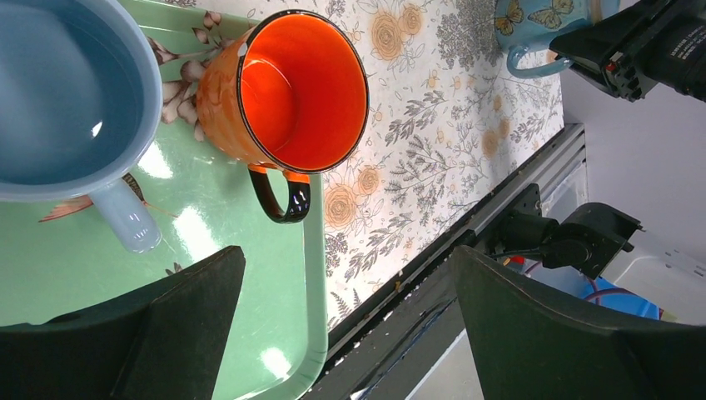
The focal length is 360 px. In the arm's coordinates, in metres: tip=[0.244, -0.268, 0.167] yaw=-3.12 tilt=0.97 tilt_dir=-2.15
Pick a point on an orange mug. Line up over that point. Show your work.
Orange mug: pixel (283, 100)
Where the gripper would land: (222, 209)
Offset right in the image ≈ 0.048 m
Offset up in the image ≈ 0.082 m
Image right, in the arm's axes = (cos(yaw), sin(yaw)) = (cos(-3.12), sin(-3.12)) = (-1.000, -0.022)
Image up, in the arm's axes = (-sin(yaw), cos(yaw)) = (0.022, -1.000)
Move = offset right * image right + offset up * image up = 0.048 * (-1.000, -0.022) + 0.082 * (0.022, -1.000) = (-0.046, -0.083) m
New position = tip + move = (0.244, -0.268) + (-0.046, -0.083) = (0.198, -0.351) m
Length of the move = sqrt((-0.046)^2 + (-0.083)^2) = 0.095 m
Lined up before moving (within 0.02 m)? 0.095 >= 0.02, so no
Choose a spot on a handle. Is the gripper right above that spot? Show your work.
Handle: pixel (118, 204)
Where the gripper would land: (222, 209)
Offset right in the image ≈ -0.073 m
Offset up in the image ≈ 0.018 m
Image right, in the arm's axes = (cos(yaw), sin(yaw)) = (cos(-3.12), sin(-3.12)) = (-1.000, -0.022)
Image up, in the arm's axes = (-sin(yaw), cos(yaw)) = (0.022, -1.000)
Move = offset right * image right + offset up * image up = -0.073 * (-1.000, -0.022) + 0.018 * (0.022, -1.000) = (0.073, -0.016) m
New position = tip + move = (0.244, -0.268) + (0.073, -0.016) = (0.317, -0.284) m
Length of the move = sqrt(0.073^2 + (-0.016)^2) = 0.075 m
Lined up (within 0.02 m)? 0.075 >= 0.02, so no
